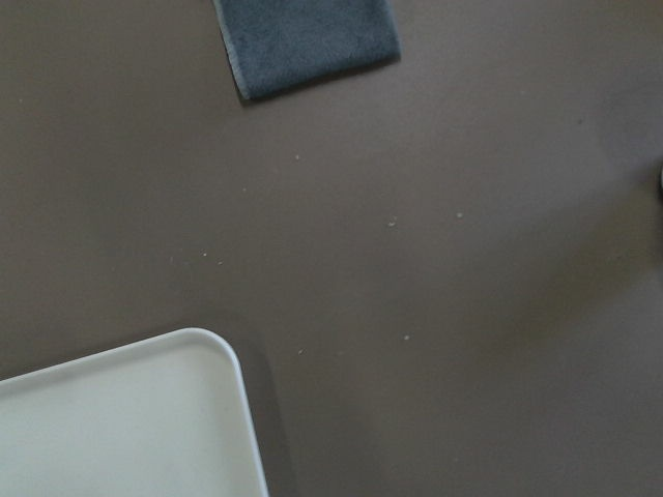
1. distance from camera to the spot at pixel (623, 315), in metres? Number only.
0.306
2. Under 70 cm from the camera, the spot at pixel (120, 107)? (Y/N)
Y
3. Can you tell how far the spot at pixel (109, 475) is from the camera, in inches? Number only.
12.8
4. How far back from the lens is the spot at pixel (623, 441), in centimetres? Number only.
29.5
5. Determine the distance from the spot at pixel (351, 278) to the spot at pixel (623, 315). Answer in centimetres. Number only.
17.6
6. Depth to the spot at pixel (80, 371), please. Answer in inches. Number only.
13.3
